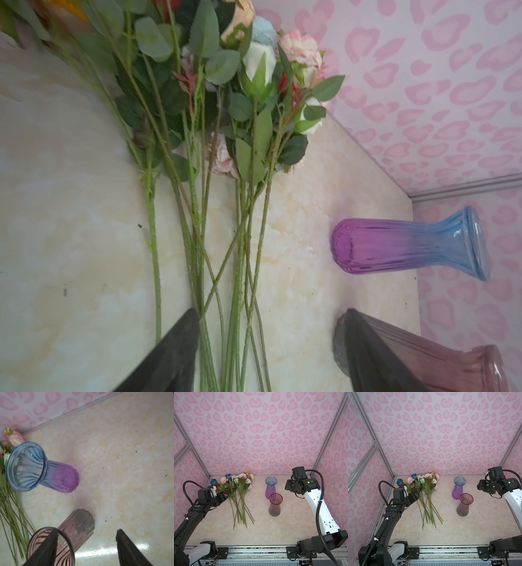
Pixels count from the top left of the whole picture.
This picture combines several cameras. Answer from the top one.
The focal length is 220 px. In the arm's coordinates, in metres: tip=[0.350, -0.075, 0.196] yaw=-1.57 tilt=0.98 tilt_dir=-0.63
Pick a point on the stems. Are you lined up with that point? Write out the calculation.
Stems: pixel (202, 237)
Going straight down, the gripper lands at: (148, 287)
Error right in the image: about 0.046 m
Error up in the image: about 0.049 m
Image right, in the arm's axes = (cos(yaw), sin(yaw)) = (cos(-1.57), sin(-1.57)) = (0.001, -1.000)
Image up, in the arm's axes = (-sin(yaw), cos(yaw)) = (1.000, 0.001)
Move = error right * image right + error up * image up = 0.046 * (0.001, -1.000) + 0.049 * (1.000, 0.001) = (0.049, -0.046) m
New position = tip + move = (0.350, -0.075) + (0.049, -0.046) = (0.399, -0.121) m
Length of the move = sqrt(0.049^2 + (-0.046)^2) = 0.067 m
Lined up (within 0.02 m)? 0.067 >= 0.02, so no
